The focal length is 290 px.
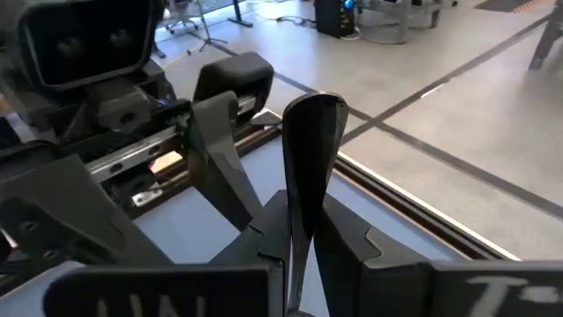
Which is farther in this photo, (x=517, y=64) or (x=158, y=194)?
(x=517, y=64)

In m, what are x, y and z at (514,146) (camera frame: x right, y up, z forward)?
(1.342, 0.066, 1.621)

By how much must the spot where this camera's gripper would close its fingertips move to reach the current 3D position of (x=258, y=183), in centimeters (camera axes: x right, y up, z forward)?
(-5.2, -3.0, 43.7)

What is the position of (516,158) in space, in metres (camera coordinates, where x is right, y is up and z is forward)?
(1.303, 0.000, 1.557)

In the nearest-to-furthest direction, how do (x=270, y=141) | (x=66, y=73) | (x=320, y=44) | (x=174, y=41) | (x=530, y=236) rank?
1. (x=66, y=73)
2. (x=270, y=141)
3. (x=530, y=236)
4. (x=320, y=44)
5. (x=174, y=41)

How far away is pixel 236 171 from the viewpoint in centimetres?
13.9

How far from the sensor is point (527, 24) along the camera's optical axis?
2.752m

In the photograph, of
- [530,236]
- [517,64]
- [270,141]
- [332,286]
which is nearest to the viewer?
[332,286]

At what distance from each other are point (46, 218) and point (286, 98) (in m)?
2.363

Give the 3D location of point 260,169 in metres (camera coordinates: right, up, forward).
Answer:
(-0.039, -0.023, 0.574)

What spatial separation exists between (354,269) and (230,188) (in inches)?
3.41

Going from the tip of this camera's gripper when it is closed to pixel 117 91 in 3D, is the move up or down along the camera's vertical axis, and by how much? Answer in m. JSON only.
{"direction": "up", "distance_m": 0.049}

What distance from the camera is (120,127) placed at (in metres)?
0.132

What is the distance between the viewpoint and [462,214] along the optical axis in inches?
52.48

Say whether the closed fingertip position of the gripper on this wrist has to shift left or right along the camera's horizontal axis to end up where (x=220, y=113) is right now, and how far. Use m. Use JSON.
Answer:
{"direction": "left", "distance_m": 0.041}

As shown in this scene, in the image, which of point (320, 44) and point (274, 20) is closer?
point (320, 44)

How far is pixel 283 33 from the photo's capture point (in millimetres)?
3722

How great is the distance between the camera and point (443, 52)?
8.516 ft

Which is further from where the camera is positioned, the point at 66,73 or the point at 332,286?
the point at 66,73

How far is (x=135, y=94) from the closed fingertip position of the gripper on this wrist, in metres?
0.095

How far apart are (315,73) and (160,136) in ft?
8.793

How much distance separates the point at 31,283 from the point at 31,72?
503mm

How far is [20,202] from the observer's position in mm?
95

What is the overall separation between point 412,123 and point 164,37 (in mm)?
3884

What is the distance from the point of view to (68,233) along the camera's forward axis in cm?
11.6

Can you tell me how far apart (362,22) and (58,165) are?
3.599 metres

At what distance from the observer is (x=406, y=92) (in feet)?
7.191
